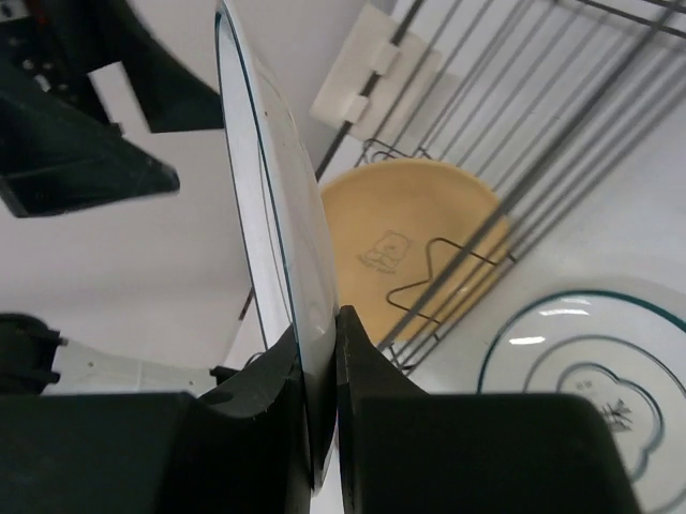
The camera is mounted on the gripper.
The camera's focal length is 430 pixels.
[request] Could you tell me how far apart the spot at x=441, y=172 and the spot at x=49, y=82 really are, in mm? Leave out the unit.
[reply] 259
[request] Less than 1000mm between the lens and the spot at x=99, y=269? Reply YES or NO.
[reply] YES
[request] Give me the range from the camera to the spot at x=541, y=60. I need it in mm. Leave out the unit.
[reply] 398
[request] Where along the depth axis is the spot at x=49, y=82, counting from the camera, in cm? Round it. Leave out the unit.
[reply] 26
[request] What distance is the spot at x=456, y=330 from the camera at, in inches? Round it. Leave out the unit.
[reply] 17
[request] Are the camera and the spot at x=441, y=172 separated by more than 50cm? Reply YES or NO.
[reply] NO
